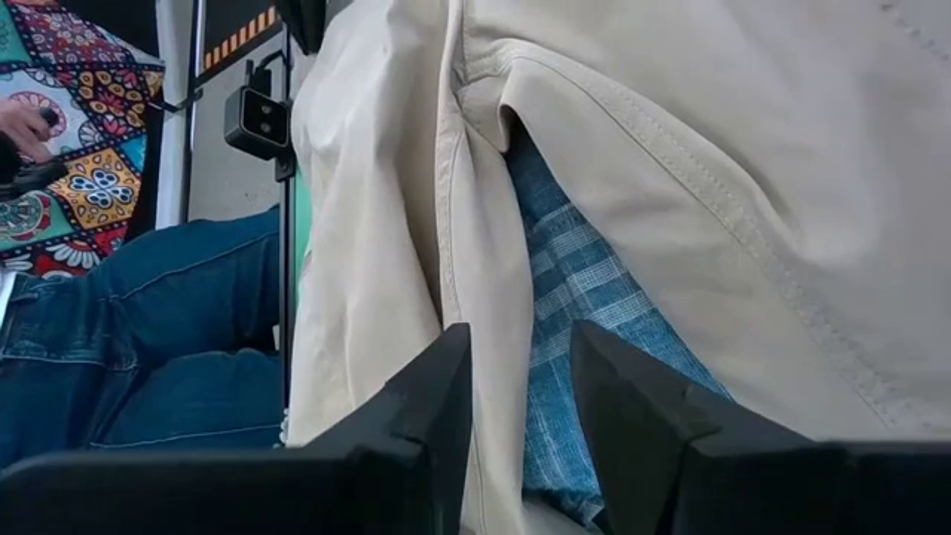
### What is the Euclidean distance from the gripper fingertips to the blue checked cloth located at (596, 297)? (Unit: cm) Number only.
9.0

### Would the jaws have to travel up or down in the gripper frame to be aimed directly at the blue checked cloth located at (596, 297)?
down

